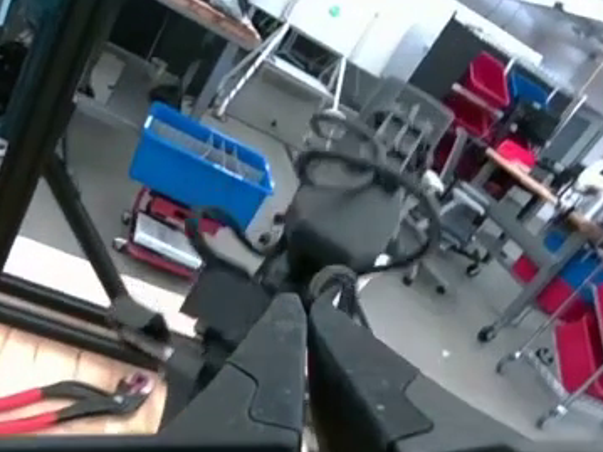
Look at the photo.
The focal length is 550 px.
distance from camera to pixel (526, 5)?
~512.6 cm
What's the front-to-back distance from pixel (363, 375) to pixel (173, 99), relative to the camera?
~299.7 cm
does pixel (291, 289) sit further than 70 cm away from the lens
no
Compute the depth of pixel (286, 410) in camera coordinates.
~6.3 cm
Which is farther from the spot the photo was taken from, pixel (575, 209) or pixel (41, 138)?
pixel (575, 209)
How far is pixel (41, 138) located from pixel (363, 375)?
~53.2 cm
